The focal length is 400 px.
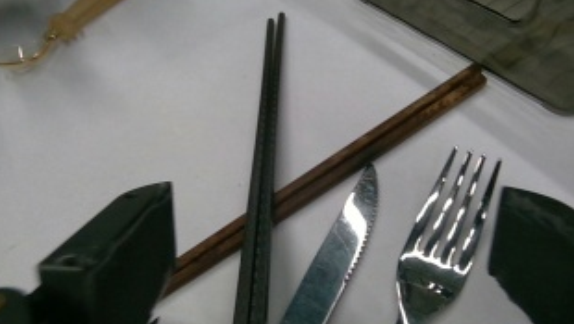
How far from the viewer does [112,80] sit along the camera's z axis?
0.246 meters

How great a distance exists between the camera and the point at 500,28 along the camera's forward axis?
18.1 cm

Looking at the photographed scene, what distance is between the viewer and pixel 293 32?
0.247m

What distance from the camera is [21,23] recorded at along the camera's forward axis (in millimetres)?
305

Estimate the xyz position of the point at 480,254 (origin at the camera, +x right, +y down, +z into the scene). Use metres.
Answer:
(0.072, 0.035, 0.148)

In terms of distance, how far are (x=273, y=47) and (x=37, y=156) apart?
0.468 ft

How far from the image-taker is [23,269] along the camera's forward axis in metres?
0.175

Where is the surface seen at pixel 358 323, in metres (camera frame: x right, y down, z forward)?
(0.025, 0.057, 0.139)

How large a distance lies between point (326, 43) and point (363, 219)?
0.118m

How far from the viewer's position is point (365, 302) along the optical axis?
14.3cm

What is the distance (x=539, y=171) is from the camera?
165 mm

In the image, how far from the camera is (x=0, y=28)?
0.304m

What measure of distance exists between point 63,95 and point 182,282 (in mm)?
155

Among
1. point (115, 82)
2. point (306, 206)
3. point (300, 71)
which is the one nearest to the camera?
point (306, 206)

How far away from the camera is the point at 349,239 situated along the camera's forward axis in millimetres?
157

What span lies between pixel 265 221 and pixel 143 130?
0.096 m

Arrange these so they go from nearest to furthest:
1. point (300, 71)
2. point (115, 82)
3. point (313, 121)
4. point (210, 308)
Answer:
1. point (210, 308)
2. point (313, 121)
3. point (300, 71)
4. point (115, 82)

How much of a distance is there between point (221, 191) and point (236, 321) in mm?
64

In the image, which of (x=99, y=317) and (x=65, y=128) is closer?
(x=99, y=317)

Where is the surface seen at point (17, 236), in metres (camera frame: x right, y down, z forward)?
(-0.125, 0.034, 0.186)

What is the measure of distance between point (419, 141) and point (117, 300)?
15.1 centimetres

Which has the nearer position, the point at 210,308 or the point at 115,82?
the point at 210,308

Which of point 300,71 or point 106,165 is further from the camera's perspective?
point 300,71
